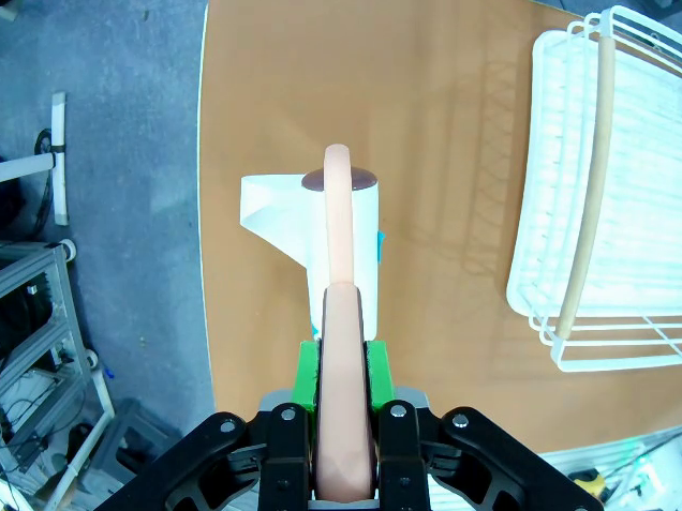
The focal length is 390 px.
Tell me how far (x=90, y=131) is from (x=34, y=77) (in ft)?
1.28

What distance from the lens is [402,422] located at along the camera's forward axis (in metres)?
0.10

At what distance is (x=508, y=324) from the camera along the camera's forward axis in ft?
1.38

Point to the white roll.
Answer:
[356, 239]

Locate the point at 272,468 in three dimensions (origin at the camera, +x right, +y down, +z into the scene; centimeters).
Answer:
(-1.6, 5.1, 8.2)

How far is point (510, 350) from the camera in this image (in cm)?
43.3

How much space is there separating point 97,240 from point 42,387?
2.388 feet

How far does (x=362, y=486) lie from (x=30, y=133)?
1.64m

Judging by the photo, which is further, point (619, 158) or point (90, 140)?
point (90, 140)

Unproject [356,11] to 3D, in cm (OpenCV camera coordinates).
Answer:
(1.5, -23.5, 32.3)

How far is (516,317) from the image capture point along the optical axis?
419mm

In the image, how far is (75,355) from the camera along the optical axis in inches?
50.28

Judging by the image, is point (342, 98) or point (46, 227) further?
point (46, 227)

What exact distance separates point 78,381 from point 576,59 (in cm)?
181.2

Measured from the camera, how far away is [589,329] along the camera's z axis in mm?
422

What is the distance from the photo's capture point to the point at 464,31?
1.069ft

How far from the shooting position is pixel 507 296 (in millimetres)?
404

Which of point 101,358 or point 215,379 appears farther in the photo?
point 101,358
